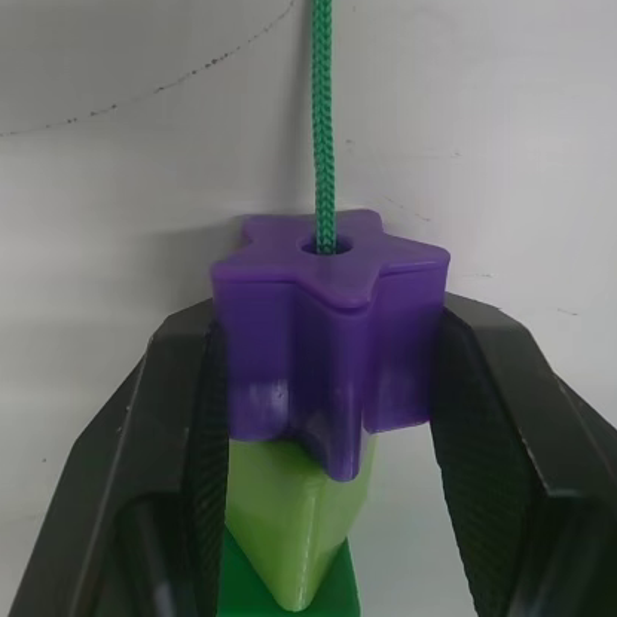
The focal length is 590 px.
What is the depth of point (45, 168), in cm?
9.7
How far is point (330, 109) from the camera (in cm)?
9.1
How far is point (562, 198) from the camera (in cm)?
10.0
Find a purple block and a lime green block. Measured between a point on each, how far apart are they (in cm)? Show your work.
Purple block: pixel (329, 333), depth ~ 7.6 cm
Lime green block: pixel (290, 516), depth ~ 9.6 cm
Gap across the image ~ 3.3 cm
Depth gap = 9.6 - 7.6 = 2.0 cm
Distance = sqrt(gap across the image**2 + depth gap**2) = sqrt(3.3**2 + 2.0**2) = 3.9 cm
